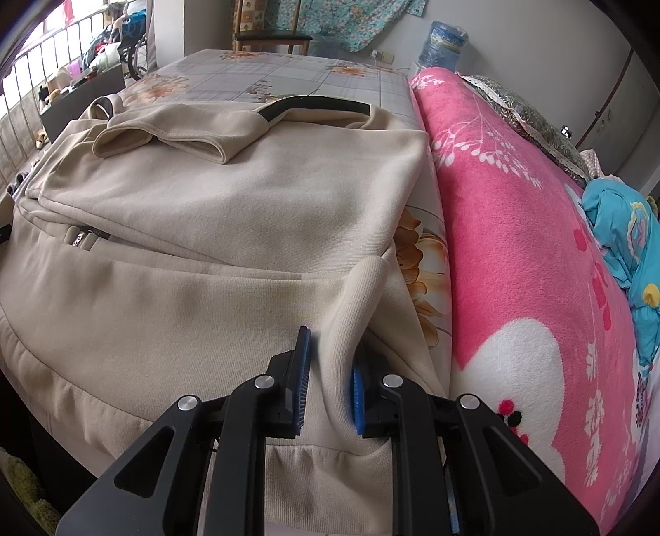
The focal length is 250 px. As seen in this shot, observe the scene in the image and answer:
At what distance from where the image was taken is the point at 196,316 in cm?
12.0

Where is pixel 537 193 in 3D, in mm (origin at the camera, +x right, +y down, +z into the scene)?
(279, -104, 237)

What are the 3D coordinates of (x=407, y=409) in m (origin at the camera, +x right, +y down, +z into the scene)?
(0.023, 0.039, 0.063)

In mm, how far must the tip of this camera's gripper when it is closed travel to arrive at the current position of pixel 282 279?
41

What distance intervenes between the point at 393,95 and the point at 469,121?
13.5 centimetres

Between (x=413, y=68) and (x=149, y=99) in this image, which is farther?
(x=413, y=68)

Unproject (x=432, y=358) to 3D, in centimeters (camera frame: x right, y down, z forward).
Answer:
(6.0, 4.9, 12.9)

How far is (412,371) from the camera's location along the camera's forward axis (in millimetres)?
108

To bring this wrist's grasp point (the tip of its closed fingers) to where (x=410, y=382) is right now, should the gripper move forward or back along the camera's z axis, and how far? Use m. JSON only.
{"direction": "back", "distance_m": 0.054}

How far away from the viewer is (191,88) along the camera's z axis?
287 mm

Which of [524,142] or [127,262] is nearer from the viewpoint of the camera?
[127,262]

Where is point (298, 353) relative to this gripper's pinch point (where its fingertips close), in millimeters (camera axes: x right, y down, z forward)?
(-12, -6, -36)

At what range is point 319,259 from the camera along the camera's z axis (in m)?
0.137

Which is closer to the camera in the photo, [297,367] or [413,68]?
[297,367]

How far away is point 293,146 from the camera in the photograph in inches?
7.52

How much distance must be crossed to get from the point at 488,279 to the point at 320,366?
0.140 meters

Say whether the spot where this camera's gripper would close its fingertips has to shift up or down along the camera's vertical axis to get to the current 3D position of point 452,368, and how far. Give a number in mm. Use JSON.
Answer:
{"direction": "down", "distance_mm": 26}

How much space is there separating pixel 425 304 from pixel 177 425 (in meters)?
0.140

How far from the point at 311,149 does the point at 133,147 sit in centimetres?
18.7

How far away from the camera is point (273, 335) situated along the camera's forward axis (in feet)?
0.391

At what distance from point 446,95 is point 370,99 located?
0.189 metres

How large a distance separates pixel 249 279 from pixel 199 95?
33.8 centimetres

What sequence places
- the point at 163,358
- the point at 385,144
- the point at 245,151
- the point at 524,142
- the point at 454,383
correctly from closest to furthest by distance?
the point at 163,358
the point at 454,383
the point at 245,151
the point at 385,144
the point at 524,142

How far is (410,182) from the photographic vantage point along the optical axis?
176 millimetres

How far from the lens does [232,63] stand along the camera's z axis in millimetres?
371

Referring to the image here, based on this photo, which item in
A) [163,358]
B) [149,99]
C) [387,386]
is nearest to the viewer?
[387,386]

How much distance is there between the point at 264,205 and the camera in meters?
0.145
